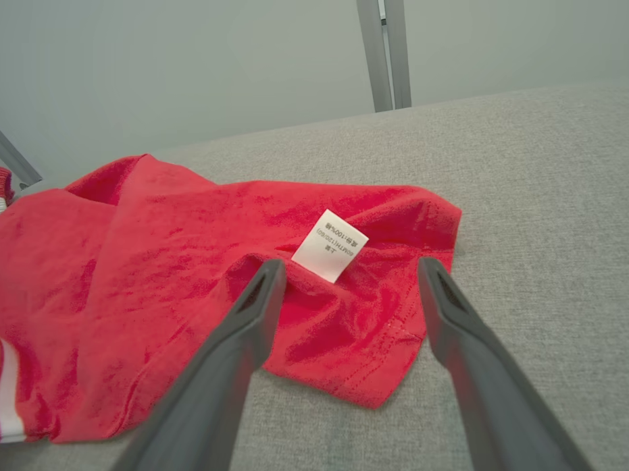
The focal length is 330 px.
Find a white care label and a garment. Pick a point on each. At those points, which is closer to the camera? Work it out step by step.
White care label: pixel (334, 241), depth ≈ 16.5 cm
Garment: pixel (100, 279), depth ≈ 18.6 cm
Compare the depths: 16.5 < 18.6
Closer to the camera: white care label
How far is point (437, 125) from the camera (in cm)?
31.6
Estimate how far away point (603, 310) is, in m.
0.151
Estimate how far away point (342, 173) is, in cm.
28.1
